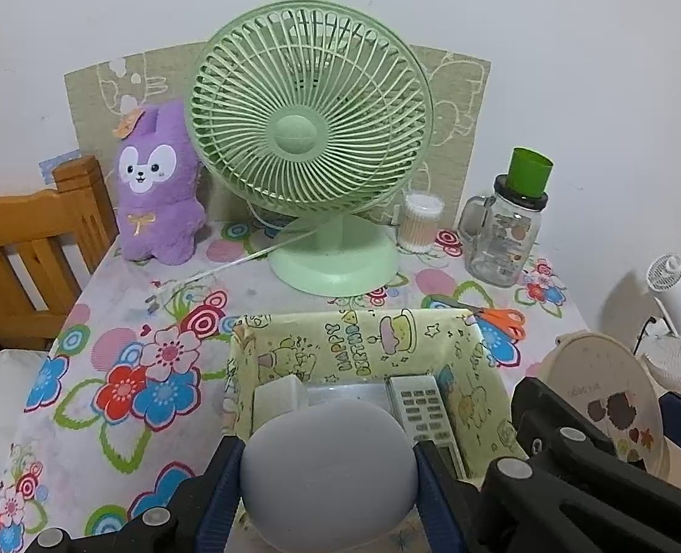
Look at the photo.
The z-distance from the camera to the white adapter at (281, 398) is 26.9 cm.
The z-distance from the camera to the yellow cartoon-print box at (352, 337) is 30.0 cm.
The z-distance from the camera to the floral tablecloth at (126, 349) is 36.6 cm.
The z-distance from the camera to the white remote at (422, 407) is 30.4 cm.
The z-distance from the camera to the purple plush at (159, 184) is 42.9 cm.
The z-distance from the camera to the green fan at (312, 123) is 27.7 cm.
